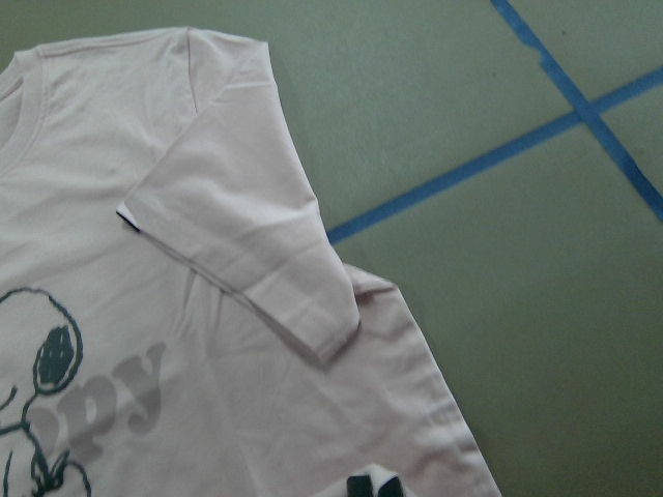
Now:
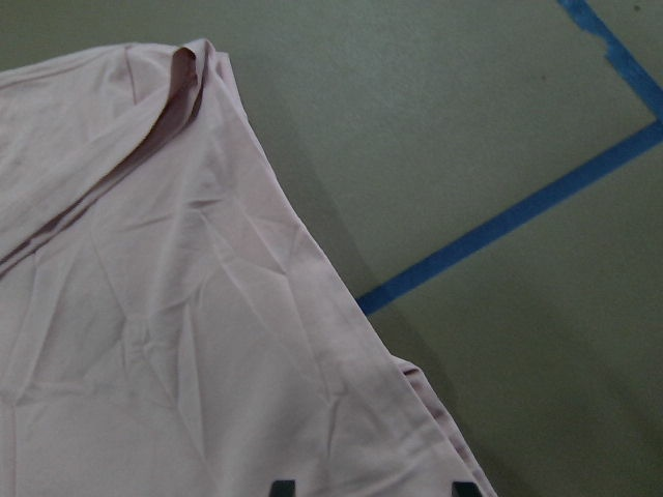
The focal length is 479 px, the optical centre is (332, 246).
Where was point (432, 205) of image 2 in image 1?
[403, 158]
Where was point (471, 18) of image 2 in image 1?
[445, 30]
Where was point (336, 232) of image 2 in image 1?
[328, 173]
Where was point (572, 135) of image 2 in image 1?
[511, 115]
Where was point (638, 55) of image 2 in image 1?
[563, 63]
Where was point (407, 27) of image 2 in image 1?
[397, 33]
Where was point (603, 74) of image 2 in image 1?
[537, 74]
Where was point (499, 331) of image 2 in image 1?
[444, 250]
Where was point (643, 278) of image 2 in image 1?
[554, 217]
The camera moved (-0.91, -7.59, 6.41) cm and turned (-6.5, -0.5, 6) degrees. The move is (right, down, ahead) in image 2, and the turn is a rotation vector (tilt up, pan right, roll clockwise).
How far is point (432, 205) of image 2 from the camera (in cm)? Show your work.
In image 1: (403, 158)
Lens distortion: small
Without the rotation = (403, 158) rotated by (6.5, 0.5, -6) degrees = (397, 93)
Disparity in y = 93 - 205 = -112 px
Pixels from centre = 93 - 246 = -153 px
Depth = (focal length * move down - pixels from centre * move ahead) / disparity = (479 * (-7.59) - (-153) * 6.41) / (-112) = (-3635.61 - (-980.73)) / (-112) = -2654.88 / (-112) = 23.7 cm
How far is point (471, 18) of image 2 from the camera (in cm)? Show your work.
In image 1: (445, 30)
Lens distortion: small
Without the rotation = (445, 30) rotated by (6.5, 0.5, -6) degrees = (429, -52)
Disparity in y = -52 - 18 = -70 px
Pixels from centre = -52 - 246 = -298 px
Depth = (focal length * move down - pixels from centre * move ahead) / disparity = (479 * (-7.59) - (-298) * 6.41) / (-70) = (-3635.61 - (-1910.18)) / (-70) = -1725.43 / (-70) = 24.6 cm
